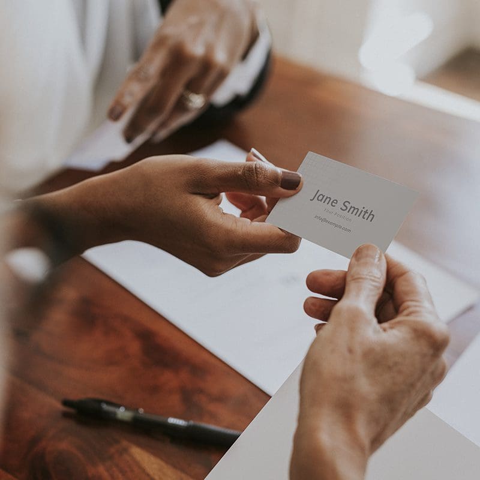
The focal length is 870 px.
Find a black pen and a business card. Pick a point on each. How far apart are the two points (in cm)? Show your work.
Black pen: at (154, 421), depth ≈ 61.6 cm
Business card: at (343, 207), depth ≈ 57.0 cm
Difference in the image plane ≈ 19.6 cm
Depth difference = 61.6 - 57.0 = 4.6 cm
Distance = √(difference in the image plane² + depth difference²) = √(19.6² + 4.6²) = 20.1 cm
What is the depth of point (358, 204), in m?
0.568
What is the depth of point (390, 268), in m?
0.573
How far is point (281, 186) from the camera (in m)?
0.591
